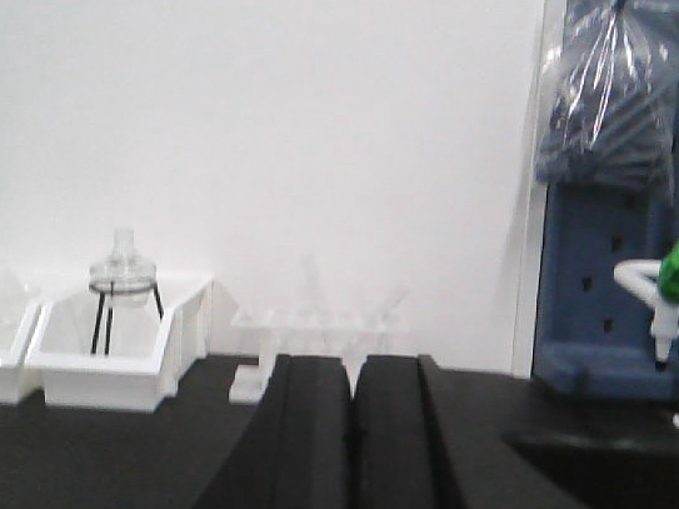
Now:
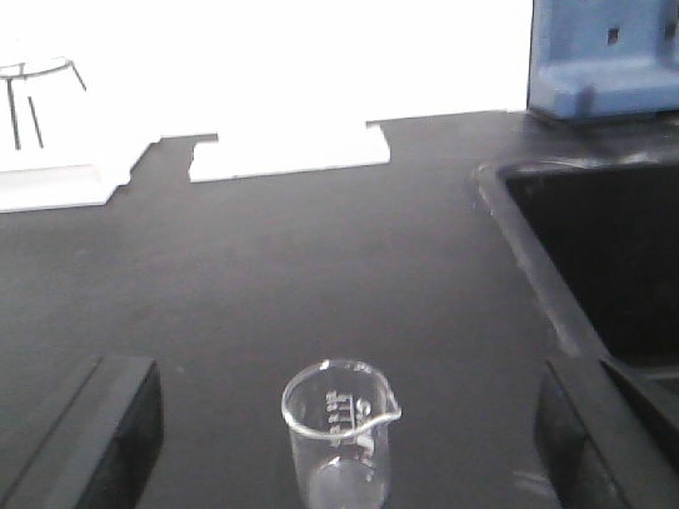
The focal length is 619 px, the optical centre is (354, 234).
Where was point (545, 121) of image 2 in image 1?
[546, 393]
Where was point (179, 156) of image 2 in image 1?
[222, 376]
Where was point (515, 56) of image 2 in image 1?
[523, 330]
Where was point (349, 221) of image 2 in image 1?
hidden
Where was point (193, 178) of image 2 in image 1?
[231, 399]
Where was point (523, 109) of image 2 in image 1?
[527, 376]
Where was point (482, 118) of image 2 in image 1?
[490, 379]
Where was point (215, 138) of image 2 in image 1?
[256, 362]
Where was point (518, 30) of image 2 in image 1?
[526, 309]
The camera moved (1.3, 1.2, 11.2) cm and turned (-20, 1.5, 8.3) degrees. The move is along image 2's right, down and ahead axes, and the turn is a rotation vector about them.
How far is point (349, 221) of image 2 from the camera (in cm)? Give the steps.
Match in image 1: hidden, so can't triangulate
Depth by eye: about 56.1 cm
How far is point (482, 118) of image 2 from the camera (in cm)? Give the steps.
Match in image 1: (490, 379)
Lens distortion: small
Without the rotation = (490, 379) rotated by (20, -1.5, -8.3) degrees = (475, 141)
Shift in y = 141 - 118 = 23 px
Pixels from centre = 141 - 234 = -93 px
Depth = (focal length * move down - pixels from centre * move ahead) / shift = (619 * 1.2 - (-93) * 11.2) / 23 = (742.8 - (-1041.6)) / 23 = 1784.4 / 23 = 77.6 cm
